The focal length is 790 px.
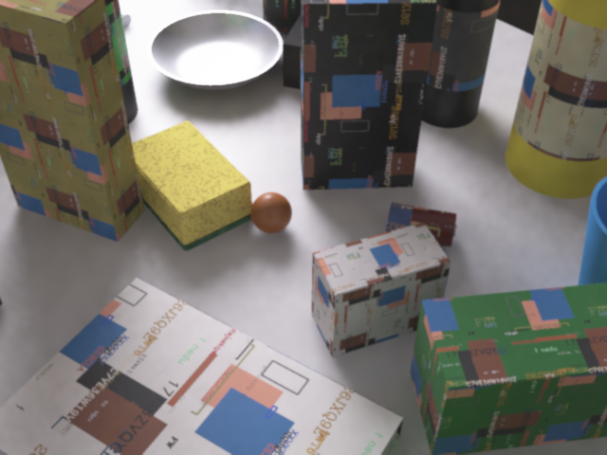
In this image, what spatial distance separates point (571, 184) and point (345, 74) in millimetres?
208

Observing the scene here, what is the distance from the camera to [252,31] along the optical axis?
2.558 feet

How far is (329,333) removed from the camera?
0.515m

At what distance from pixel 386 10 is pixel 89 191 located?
0.244 metres

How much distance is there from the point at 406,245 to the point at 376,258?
0.076 feet

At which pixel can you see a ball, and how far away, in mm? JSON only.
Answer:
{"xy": [271, 212], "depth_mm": 585}

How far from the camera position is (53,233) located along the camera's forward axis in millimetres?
606

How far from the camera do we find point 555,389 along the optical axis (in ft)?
1.427

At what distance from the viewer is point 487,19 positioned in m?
0.627

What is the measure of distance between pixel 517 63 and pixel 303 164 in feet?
0.929

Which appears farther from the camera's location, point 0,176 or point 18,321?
point 0,176

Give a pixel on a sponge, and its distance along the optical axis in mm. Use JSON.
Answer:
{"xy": [191, 185], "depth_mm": 587}

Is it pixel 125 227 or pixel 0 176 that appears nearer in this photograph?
pixel 125 227

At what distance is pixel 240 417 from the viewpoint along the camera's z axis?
47.3 centimetres

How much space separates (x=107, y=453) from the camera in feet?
1.497

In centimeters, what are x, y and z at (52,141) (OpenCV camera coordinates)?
(-17.2, -5.9, 55.0)

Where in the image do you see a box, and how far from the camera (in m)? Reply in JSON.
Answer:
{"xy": [362, 90], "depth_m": 0.573}

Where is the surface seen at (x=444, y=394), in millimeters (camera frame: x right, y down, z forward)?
(77, 92, 431)

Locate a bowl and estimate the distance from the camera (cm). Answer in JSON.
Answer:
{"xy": [214, 49], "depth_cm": 77.8}

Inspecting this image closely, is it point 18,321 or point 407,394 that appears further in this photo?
point 18,321

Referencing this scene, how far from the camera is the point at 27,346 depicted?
1.747ft
